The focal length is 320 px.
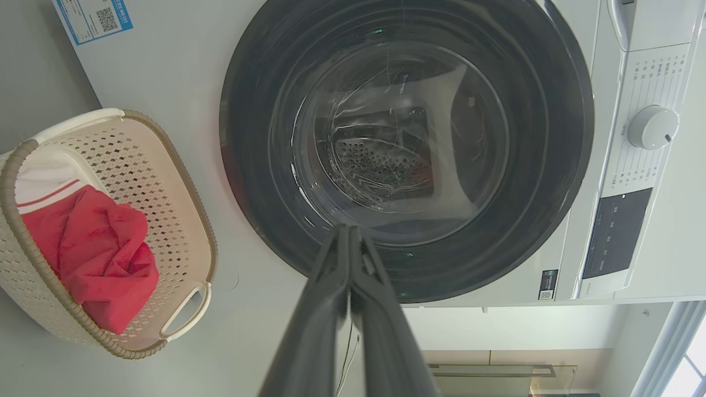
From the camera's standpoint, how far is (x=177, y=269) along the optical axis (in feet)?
1.383

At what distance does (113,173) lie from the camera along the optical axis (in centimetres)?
36.0

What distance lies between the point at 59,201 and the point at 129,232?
80 mm

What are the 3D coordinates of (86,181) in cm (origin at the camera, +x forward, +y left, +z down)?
(35.2, 30.6, -1.9)

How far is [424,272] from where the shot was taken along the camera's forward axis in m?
0.441

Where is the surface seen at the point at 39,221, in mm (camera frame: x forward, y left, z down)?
(307, 317, 24)

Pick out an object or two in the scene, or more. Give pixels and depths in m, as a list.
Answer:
- knob (651, 127): 0.314 m

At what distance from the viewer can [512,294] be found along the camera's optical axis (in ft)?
1.462

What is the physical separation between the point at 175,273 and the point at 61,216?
0.483 ft

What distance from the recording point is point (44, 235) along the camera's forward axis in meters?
0.301

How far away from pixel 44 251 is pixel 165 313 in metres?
0.150

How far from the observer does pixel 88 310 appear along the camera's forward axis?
295 millimetres

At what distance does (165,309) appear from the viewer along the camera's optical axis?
0.393 meters

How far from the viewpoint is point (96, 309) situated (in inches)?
11.66
